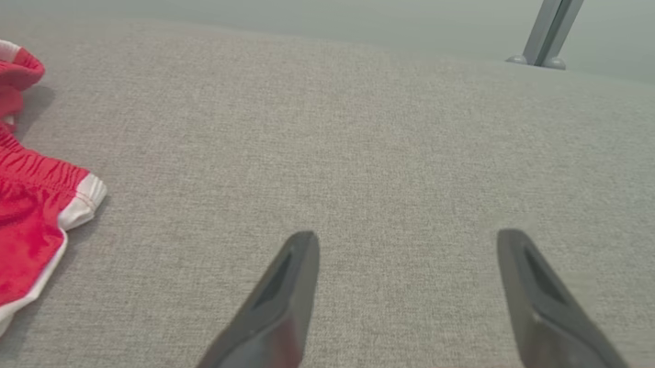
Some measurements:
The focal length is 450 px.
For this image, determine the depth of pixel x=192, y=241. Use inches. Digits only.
9.2
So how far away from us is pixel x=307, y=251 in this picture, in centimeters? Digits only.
9.8
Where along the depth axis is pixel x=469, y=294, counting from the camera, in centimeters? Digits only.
21.5
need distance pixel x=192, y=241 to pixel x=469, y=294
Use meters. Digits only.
0.139
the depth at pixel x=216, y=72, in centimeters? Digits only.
35.2
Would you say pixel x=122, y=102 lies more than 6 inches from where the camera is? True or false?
true
